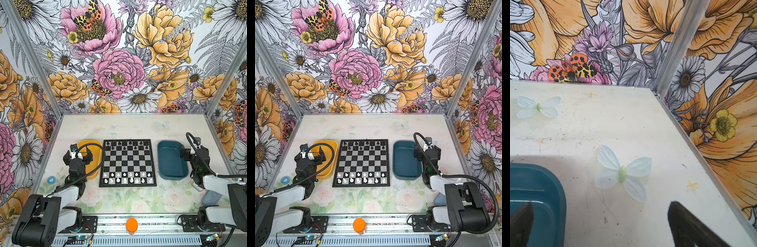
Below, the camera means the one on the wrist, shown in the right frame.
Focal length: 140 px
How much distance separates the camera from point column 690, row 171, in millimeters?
about 293 mm

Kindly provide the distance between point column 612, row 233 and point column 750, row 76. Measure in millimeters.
about 354 mm

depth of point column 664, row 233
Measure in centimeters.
about 19.7 cm

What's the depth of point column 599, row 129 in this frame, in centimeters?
about 29.9 cm

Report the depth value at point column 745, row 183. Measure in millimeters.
about 322 mm

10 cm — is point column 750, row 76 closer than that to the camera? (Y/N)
N

